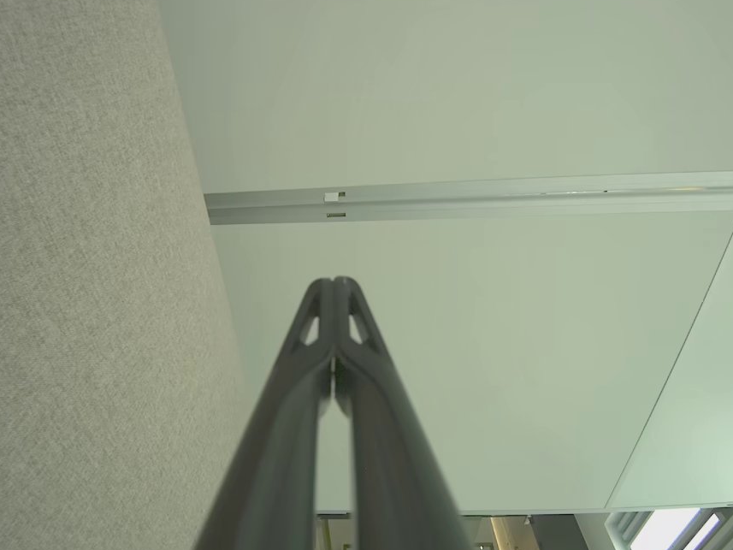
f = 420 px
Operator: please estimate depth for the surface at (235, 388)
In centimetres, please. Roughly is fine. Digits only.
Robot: 47
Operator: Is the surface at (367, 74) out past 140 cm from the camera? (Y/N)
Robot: N.
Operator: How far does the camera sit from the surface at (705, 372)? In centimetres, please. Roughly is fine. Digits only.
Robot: 92
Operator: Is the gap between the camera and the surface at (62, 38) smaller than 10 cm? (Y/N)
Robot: N.
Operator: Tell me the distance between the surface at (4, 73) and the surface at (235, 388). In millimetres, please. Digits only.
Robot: 390
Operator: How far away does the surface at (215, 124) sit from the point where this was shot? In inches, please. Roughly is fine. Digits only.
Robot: 26
